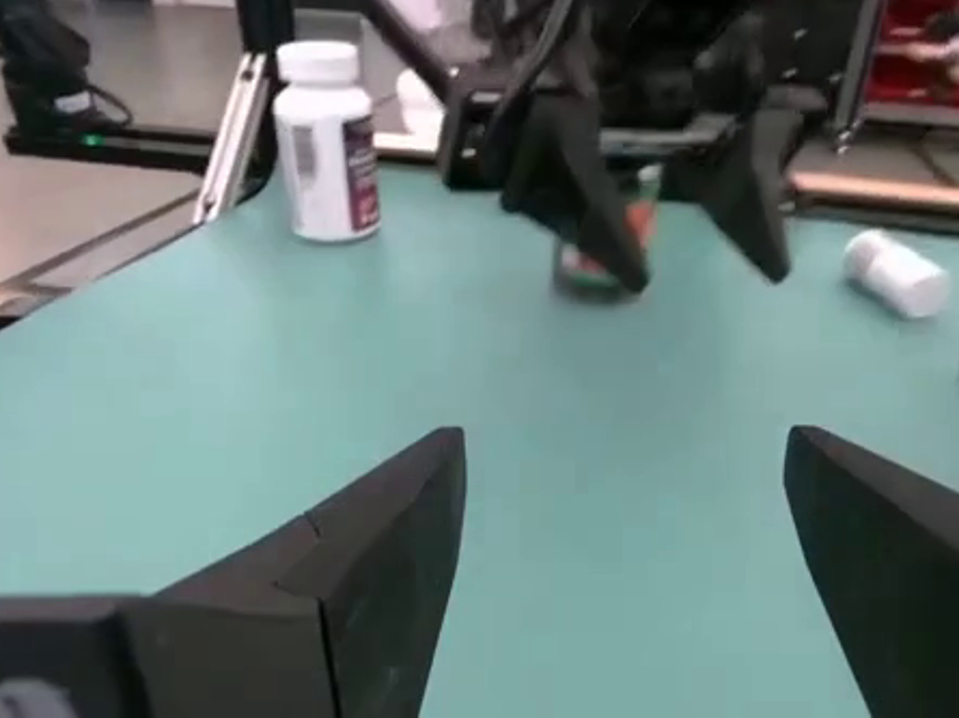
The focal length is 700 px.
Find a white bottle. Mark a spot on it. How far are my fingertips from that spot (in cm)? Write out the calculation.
Where the fingertips would meet: pixel (622, 455), depth ≈ 10.9 cm
White bottle: pixel (322, 106), depth ≈ 45.9 cm
Ahead = object depth − fingertip depth = 45.9 − 10.9 = 35.0 cm
Right of the fingertips ≈ -16.4 cm
Down from the fingertips ≈ -17.0 cm
Total distance = √(ahead² + right² + down²) = √(35.0² + (-16.4)² + (-17.0)²) = 42.2 cm
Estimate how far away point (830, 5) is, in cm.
372.2
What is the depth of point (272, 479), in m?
0.292
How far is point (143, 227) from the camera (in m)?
2.599
